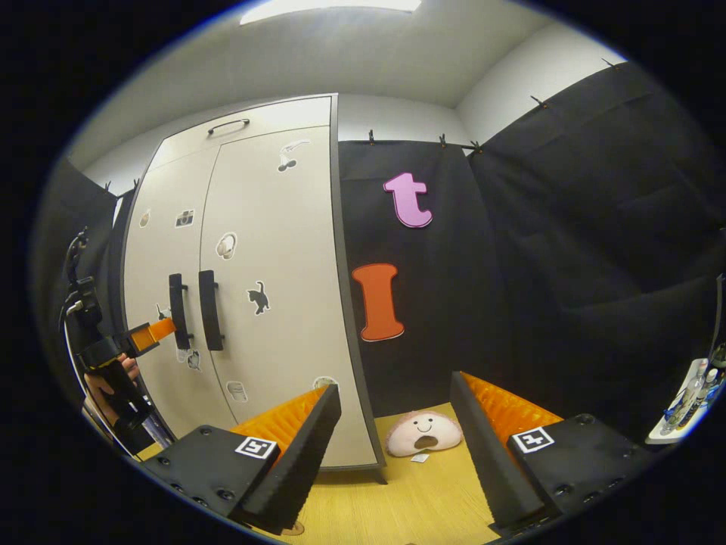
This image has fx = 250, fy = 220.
Is the sticker-covered cabinet seen at column 265, row 288 further away from the camera than the spot at pixel column 293, row 113?
=> no
The spot at pixel column 481, row 194 — depth? A rough figure will do.
=> ~98 cm
What depth does the camera see the spot at pixel column 584, row 325 at? A rough figure will do.
=> ~54 cm
Assess if the spot at pixel column 467, row 145 is at a larger distance from the camera than the spot at pixel column 293, row 188.
=> yes
What's the spatial distance between the sticker-covered cabinet seen at column 265, row 288 and the spot at pixel column 481, row 194? A rough figure will do.
=> ~104 cm
What's the spatial distance between the spot at pixel column 467, row 145 and the spot at pixel column 584, row 325? A rough figure will do.
=> ~113 cm
Is the gap between the camera and the spot at pixel column 425, row 456 smaller than 90 cm?
=> yes
Less than 20 cm between the lens and the spot at pixel column 255, row 131?
=> no
